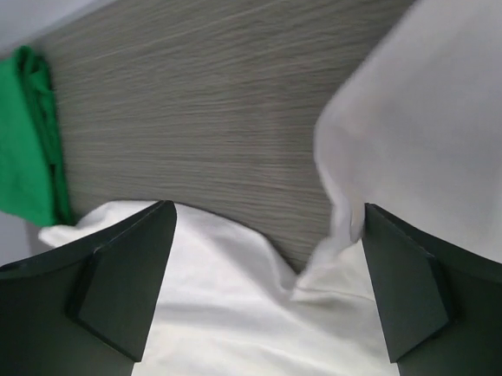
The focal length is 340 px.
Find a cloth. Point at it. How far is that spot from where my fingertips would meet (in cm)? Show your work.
Where the fingertips would meet: pixel (265, 208), depth ≈ 14.9 cm
Cloth: pixel (30, 191), depth ≈ 45.4 cm
Forward = object depth − fingertip depth = 45.4 − 14.9 = 30.5 cm
Right of the fingertips ≈ -32.3 cm
Down from the fingertips ≈ 1.5 cm
Total distance = √(forward² + right² + down²) = √(30.5² + (-32.3)² + 1.5²) = 44.4 cm
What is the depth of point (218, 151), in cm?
24.5
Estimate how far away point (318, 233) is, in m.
0.202
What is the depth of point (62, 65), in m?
0.390
